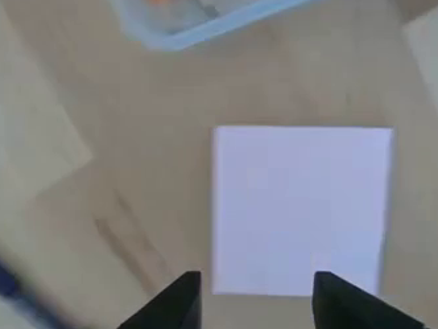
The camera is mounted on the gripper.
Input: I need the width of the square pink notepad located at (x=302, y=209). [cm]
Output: Close to 7.9 cm.
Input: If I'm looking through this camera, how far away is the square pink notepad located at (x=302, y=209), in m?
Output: Close to 0.192 m.
